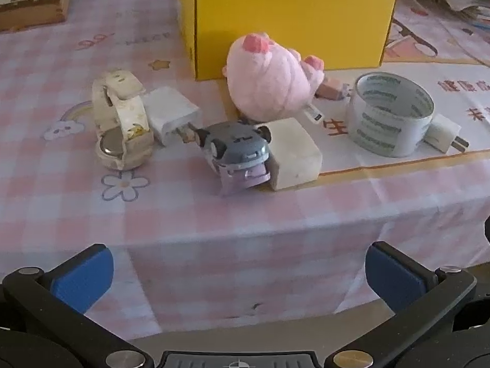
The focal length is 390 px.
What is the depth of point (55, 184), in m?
0.295
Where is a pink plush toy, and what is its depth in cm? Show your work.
Pixel: (269, 83)
Edges: (226, 63), (310, 100)
Size in pixels = sqrt((310 - 226)**2 + (100 - 63)**2) = 92 px
Real size ~ 8.1 cm
Distance from the camera = focal length * real size / size in pixels = 390 * 8.1 / 92 = 34.3 cm
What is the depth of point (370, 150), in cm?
34.5
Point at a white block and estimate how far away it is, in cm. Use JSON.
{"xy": [295, 158], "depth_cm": 29.3}
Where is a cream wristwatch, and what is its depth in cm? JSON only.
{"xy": [125, 137], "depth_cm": 27.3}
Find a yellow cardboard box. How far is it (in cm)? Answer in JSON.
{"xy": [318, 1], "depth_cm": 38.9}
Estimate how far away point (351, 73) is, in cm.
45.4
